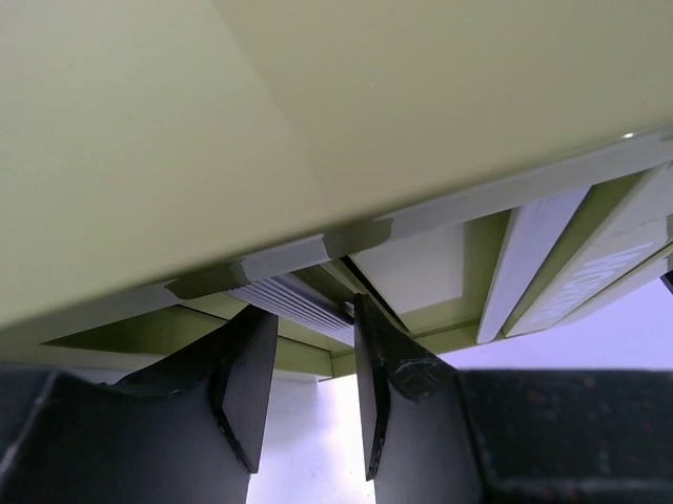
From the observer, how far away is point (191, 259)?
0.07 metres

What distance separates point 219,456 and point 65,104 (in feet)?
0.28

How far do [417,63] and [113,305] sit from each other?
0.231 ft

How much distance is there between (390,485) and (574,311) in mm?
194

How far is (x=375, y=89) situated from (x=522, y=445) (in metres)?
0.06

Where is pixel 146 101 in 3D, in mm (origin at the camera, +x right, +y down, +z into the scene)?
(-38, -32, 85)

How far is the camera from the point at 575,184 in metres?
0.07

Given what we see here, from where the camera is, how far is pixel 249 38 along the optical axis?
8.1cm

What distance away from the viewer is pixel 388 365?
8.2cm

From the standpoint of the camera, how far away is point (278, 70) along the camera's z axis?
0.08 meters

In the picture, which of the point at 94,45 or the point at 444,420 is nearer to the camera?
the point at 444,420

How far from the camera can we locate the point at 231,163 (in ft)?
0.24

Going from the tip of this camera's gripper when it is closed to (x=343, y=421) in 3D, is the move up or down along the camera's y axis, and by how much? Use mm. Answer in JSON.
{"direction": "down", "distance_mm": 131}

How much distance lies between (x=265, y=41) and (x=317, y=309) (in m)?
0.07

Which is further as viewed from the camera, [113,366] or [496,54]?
[113,366]

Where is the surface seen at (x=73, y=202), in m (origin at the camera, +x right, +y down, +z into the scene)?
(-0.051, -0.011, 0.082)

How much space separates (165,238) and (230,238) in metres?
0.01

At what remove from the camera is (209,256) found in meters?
0.07

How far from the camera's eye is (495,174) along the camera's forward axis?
6.1 centimetres

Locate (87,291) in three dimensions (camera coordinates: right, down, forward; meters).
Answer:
(-0.044, 0.006, 0.074)

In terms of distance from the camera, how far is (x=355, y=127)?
68mm

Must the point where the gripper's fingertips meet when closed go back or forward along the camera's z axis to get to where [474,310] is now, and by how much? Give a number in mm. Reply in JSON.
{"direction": "forward", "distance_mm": 114}

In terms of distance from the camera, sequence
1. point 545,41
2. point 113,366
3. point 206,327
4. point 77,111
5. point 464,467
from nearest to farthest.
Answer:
point 464,467
point 545,41
point 77,111
point 113,366
point 206,327

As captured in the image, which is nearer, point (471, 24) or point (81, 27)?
point (471, 24)

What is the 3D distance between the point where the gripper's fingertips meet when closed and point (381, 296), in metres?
0.06

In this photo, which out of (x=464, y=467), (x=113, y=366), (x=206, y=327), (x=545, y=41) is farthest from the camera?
(x=206, y=327)

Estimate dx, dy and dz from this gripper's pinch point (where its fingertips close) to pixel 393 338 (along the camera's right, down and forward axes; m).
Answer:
(0.021, 0.003, -0.052)
